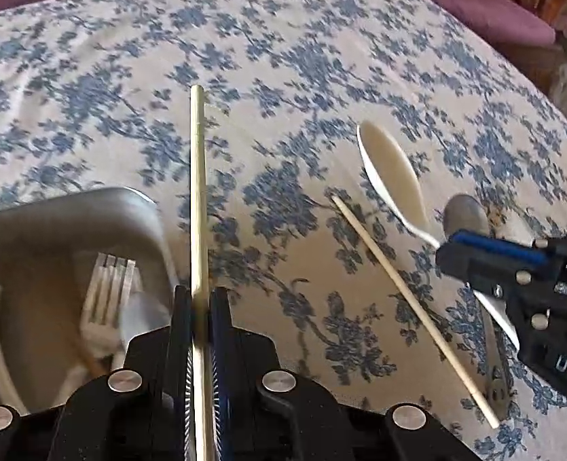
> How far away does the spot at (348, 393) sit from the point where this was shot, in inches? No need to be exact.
Approximately 9 inches.
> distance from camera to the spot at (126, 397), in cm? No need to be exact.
Close to 7 centimeters.
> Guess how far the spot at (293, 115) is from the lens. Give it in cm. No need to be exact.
Depth: 36 centimeters.
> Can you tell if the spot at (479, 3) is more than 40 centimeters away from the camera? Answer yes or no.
yes
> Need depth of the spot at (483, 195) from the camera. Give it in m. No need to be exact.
I'd say 0.33 meters.
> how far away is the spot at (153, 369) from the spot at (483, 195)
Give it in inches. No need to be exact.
13 inches
